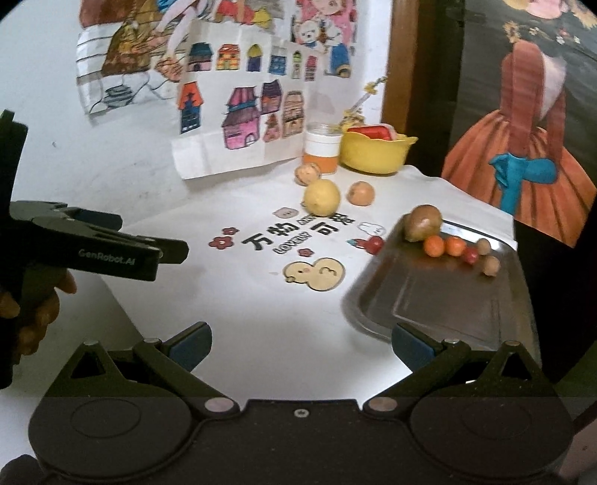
closer to camera (the tray vs the dull olive-brown round fruit at (424, 223)): The tray
width of the tan round fruit at (322, 194) in scene: 54 mm
camera range to the small red tomato at (471, 254): 331 mm
the tan round fruit at (322, 194) depth (from camera): 398 mm
